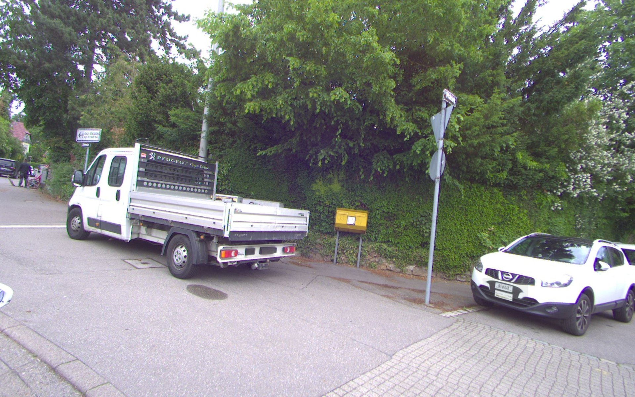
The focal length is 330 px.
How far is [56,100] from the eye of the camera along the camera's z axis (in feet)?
52.4

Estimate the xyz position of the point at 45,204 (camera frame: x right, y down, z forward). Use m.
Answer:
(-11.21, -0.13, 13.40)

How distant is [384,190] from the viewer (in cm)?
893

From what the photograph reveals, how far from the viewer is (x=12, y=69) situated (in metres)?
15.3

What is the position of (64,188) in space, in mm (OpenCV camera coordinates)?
(-11783, -858, 15146)

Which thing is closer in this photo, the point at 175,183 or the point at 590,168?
the point at 175,183

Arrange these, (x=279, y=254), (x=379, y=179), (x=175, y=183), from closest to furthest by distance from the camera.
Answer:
(x=279, y=254) → (x=175, y=183) → (x=379, y=179)

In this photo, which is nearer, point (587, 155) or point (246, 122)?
point (246, 122)

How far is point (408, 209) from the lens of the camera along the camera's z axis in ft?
29.0

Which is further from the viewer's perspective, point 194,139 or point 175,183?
point 194,139

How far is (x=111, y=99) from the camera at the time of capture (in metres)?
14.6

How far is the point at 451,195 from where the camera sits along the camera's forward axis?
29.0ft

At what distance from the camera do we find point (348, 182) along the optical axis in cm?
900

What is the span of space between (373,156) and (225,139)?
14.5 ft

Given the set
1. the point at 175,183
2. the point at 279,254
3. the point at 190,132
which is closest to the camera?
the point at 279,254

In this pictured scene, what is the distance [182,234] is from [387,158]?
513 centimetres

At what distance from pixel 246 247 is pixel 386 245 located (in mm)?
4664

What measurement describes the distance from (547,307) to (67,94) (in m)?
22.3

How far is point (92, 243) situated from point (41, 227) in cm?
242

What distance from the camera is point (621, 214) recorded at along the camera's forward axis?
1121cm

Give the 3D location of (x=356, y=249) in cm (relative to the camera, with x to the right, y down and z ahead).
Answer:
(103, 114, 903)

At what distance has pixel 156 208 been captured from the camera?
5.83m

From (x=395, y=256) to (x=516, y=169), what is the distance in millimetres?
4002
